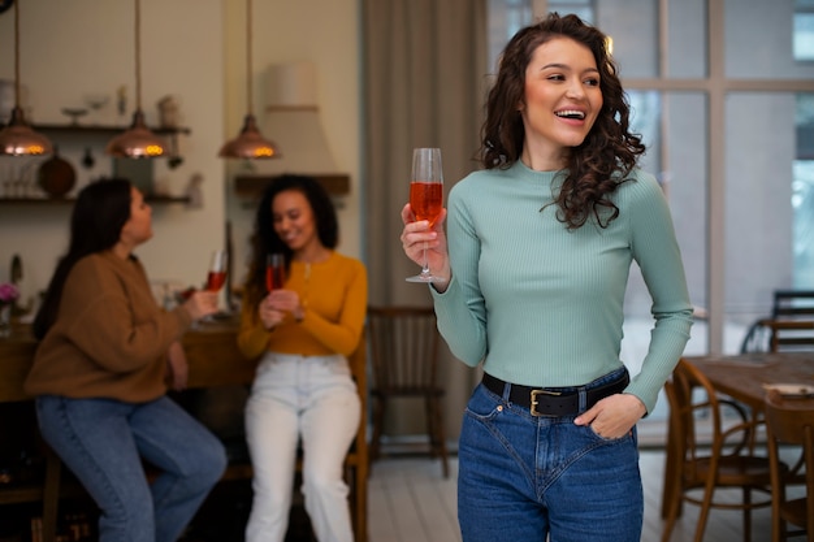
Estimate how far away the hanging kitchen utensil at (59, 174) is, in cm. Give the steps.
Endpoints: (43, 162), (70, 190)
Real size ~ 19.8 cm
Size in pixels = sqrt((70 - 43)**2 + (190 - 162)**2) = 39 px
Focal length ~ 1030 px
Depth = focal length * real size / size in pixels = 1030 * 19.8 / 39 = 522.9 cm
